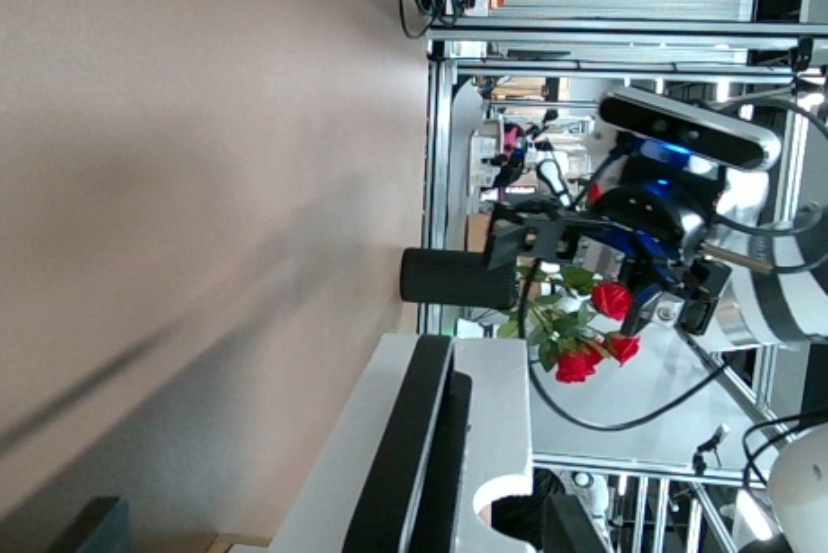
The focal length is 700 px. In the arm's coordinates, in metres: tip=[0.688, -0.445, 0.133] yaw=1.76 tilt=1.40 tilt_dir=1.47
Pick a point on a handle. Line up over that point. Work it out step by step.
Handle: at (396, 528)
Going straight down, the gripper lands at: (339, 509)
Error right in the picture: about -0.002 m
Error up in the picture: about -0.002 m
Picture right, in the arm's axes = (cos(yaw), sin(yaw)) = (cos(1.76), sin(1.76)) = (-0.188, 0.982)
Picture up, in the arm's axes = (-sin(yaw), cos(yaw)) = (-0.982, -0.188)
Move = error right * picture right + error up * picture up = -0.002 * (-0.188, 0.982) + (-0.002) * (-0.982, -0.188) = (0.002, -0.002) m
Target = tip + move = (0.688, -0.445) + (0.002, -0.002) = (0.690, -0.447) m
Distance to move = sqrt(0.002^2 + (-0.002)^2) = 0.003 m
Lined up before the move (within 0.02 m)? 0.003 < 0.02, so yes
